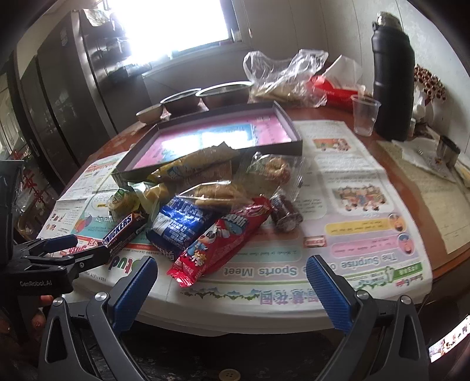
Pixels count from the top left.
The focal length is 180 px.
**Should I advise someone starting from the red snack packet near x=226, y=237 to search to the right in the image for the plastic cup?**
yes

**To decrease the gap between the plastic cup and the red snack packet near x=226, y=237 by moving only the plastic cup, do I sweep it left or right in the image?**
left

**Which of the red snack packet near x=226, y=237 or the plastic cup could the wrist camera touch with a shorter straight move?**
the red snack packet

